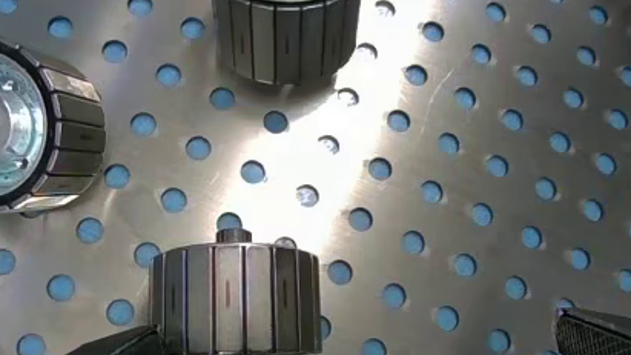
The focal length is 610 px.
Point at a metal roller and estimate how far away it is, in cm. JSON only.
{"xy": [5, 136], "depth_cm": 13.4}
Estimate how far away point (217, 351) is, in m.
0.121
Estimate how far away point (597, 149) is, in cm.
17.0
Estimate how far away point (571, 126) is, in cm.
16.9
